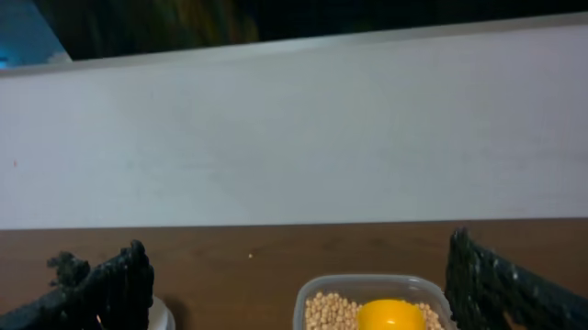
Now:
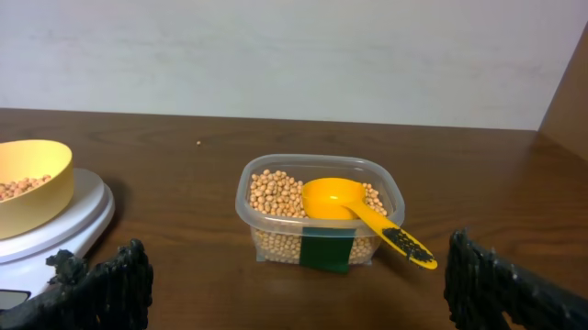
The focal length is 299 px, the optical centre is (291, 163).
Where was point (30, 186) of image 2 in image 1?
hidden
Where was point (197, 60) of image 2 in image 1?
[248, 176]
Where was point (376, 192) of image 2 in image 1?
[435, 316]
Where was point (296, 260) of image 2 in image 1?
out of view
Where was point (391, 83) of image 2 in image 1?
[433, 181]
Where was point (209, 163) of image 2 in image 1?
[261, 278]
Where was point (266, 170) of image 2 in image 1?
[319, 293]
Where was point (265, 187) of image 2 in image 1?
[320, 314]
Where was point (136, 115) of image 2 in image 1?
[193, 227]
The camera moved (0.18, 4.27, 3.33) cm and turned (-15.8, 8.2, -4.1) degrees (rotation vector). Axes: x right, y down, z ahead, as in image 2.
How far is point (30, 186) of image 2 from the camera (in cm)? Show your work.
Match in image 1: hidden, so can't triangulate
Depth ≈ 31.9 cm
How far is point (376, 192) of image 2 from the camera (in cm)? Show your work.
Match in image 1: (435, 316)
Lens distortion: small
Without the rotation = (435, 316) rotated by (15.8, -8.2, 4.1) degrees = (368, 225)
Shift in y = 225 − 192 = 33 px
Pixels from centre = 225 − 163 = 62 px
Depth = (focal length × move down − pixels from centre × move ahead) / shift = (299 × 4.27 − 62 × 3.33) / 33 = (1276.73 − 206.46) / 33 = 1070.27 / 33 = 32.4 cm
